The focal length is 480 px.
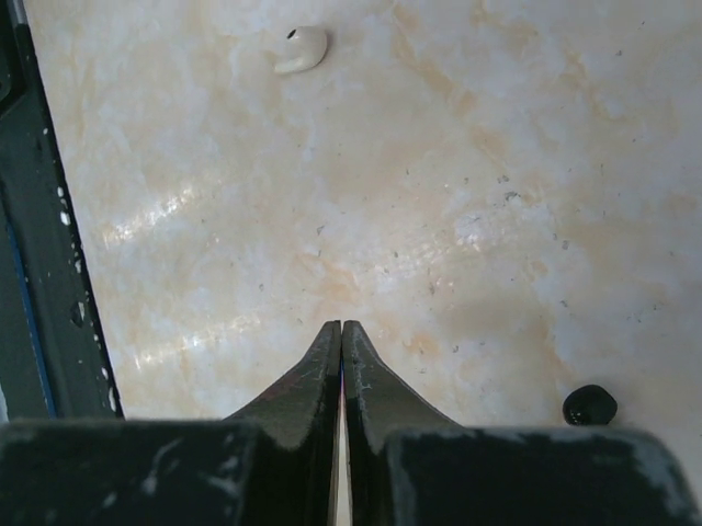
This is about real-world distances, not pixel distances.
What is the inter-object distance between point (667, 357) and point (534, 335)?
45 mm

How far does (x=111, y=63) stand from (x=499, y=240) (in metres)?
0.26

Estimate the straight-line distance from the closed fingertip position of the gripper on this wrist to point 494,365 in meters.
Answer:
0.08

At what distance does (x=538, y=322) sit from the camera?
184 mm

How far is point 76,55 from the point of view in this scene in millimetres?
310

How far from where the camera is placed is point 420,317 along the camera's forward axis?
206 mm

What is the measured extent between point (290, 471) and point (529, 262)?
0.16 m

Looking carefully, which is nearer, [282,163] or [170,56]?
[282,163]

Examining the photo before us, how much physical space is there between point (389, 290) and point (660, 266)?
0.341ft

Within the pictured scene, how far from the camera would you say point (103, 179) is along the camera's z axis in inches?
11.86

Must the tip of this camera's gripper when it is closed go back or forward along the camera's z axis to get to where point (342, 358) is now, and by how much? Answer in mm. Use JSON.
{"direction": "back", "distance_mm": 40}

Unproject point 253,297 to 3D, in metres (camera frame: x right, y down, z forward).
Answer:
(-0.051, 0.018, 0.249)

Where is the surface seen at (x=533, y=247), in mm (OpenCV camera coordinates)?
(71, -6, 184)

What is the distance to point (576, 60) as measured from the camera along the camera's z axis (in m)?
0.17

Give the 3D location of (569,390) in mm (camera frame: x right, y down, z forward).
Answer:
(84, 49, 179)

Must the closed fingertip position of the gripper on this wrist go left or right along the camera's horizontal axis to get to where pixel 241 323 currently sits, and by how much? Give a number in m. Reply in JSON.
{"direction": "left", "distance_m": 0.056}

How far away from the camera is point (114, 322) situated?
0.30 metres

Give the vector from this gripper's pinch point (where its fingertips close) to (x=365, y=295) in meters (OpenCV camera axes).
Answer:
(0.009, -0.007, 0.069)

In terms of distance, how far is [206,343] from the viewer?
26.5 cm

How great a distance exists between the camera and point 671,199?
6.38 inches

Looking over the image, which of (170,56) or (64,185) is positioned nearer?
(170,56)

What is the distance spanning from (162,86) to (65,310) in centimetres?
16.8

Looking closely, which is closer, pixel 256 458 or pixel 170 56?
pixel 256 458

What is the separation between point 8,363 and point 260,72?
289 mm

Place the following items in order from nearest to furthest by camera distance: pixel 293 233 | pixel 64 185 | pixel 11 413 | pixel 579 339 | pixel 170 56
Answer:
pixel 579 339 → pixel 293 233 → pixel 170 56 → pixel 64 185 → pixel 11 413

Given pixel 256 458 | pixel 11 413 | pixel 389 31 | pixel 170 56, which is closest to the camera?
pixel 256 458

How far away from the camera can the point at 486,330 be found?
0.19 meters
